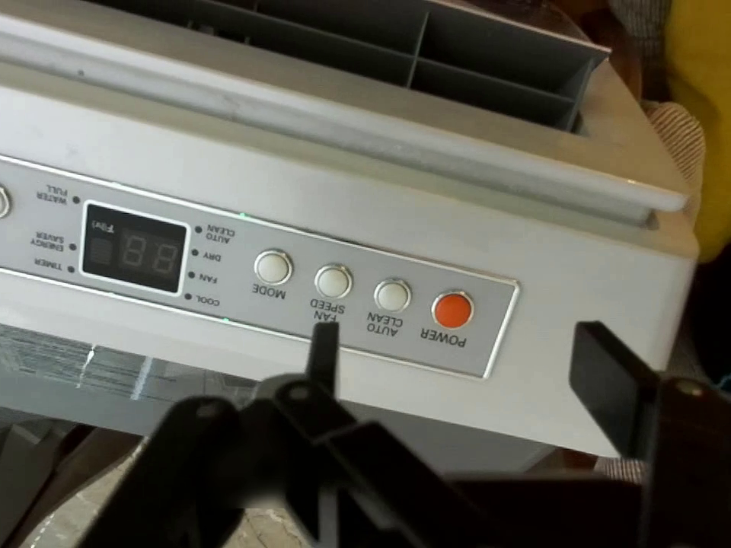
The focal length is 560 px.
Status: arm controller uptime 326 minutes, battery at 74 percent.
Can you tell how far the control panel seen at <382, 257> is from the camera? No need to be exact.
230mm.

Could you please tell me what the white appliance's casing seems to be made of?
Smooth, hard plastic

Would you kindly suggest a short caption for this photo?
Gripper above an appliance's control panel

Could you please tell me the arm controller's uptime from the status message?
The arm controller's uptime is 326 minutes.

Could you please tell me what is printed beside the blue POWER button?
The button is orange, labelled "POWER".

